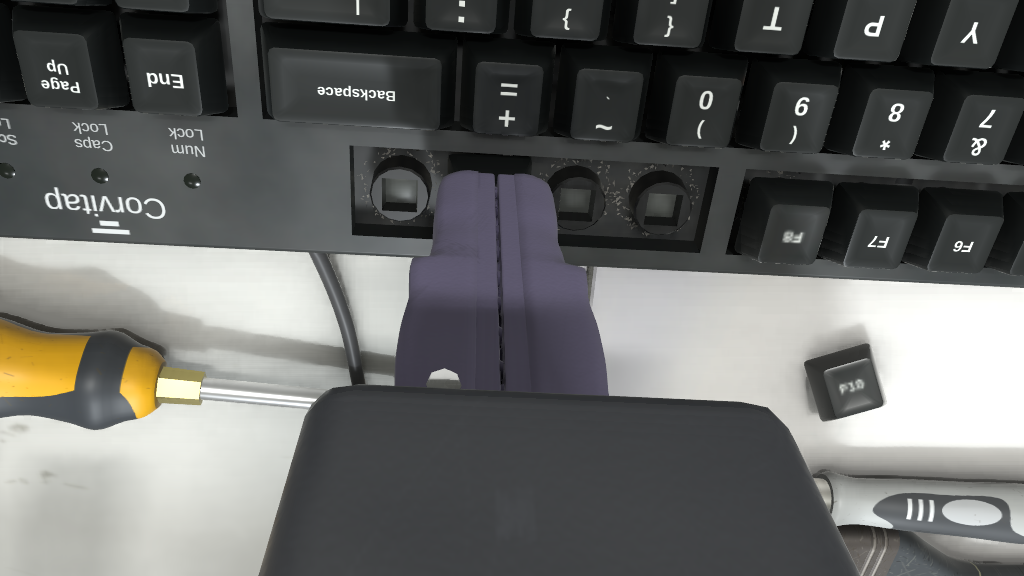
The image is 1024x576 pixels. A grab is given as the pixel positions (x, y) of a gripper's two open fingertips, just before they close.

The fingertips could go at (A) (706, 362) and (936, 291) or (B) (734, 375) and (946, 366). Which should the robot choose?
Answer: B

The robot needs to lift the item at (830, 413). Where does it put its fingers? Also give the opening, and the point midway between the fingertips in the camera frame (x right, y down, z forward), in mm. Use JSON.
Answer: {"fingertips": [[770, 412], [910, 338]], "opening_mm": 42, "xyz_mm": [89, 24, 217]}

